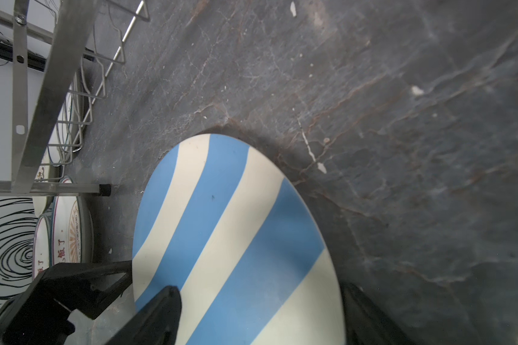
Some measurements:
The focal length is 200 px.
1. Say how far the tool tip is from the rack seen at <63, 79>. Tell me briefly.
15.8 cm in a straight line.
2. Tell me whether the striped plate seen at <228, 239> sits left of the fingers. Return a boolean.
true
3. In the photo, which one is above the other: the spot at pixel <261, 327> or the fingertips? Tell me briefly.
In the photo, the fingertips are above the spot at pixel <261, 327>.
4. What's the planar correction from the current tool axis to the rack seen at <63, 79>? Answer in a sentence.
Move the gripper 11.4 cm left and 8.4 cm up.
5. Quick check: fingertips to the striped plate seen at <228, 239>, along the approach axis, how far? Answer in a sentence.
It's 4.0 cm.
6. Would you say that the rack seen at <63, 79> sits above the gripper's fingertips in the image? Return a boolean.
True.
